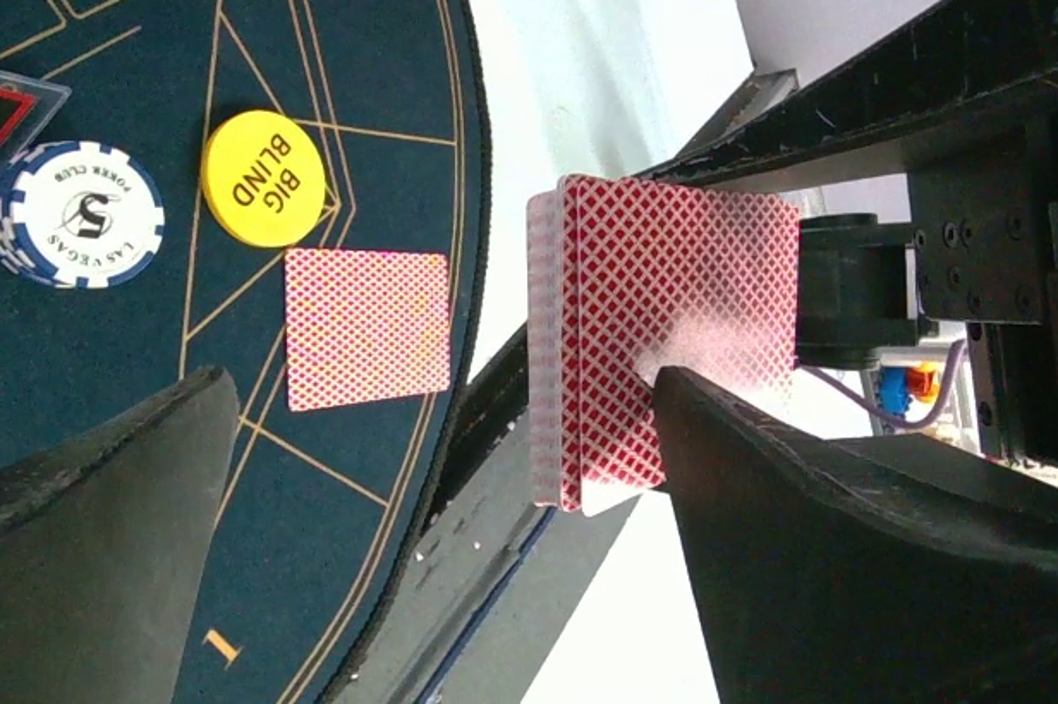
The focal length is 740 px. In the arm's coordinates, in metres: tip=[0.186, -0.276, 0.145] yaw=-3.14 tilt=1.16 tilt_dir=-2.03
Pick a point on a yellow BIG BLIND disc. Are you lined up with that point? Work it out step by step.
Yellow BIG BLIND disc: pixel (265, 179)
Going straight down, the gripper lands at: (149, 369)
Error right in the picture ~ 0.038 m
Error up in the picture ~ 0.069 m
Picture right, in the arm's axes = (cos(yaw), sin(yaw)) = (cos(-3.14), sin(-3.14)) = (-1.000, -0.002)
Picture up, in the arm's axes = (-sin(yaw), cos(yaw)) = (0.002, -1.000)
Move = error right * picture right + error up * picture up = 0.038 * (-1.000, -0.002) + 0.069 * (0.002, -1.000) = (-0.038, -0.069) m
Target = tip + move = (0.186, -0.276) + (-0.038, -0.069) = (0.148, -0.345) m
Distance to move = sqrt((-0.038)**2 + (-0.069)**2) = 0.079 m
Lined up (within 0.02 m)? 0.079 >= 0.02, so no
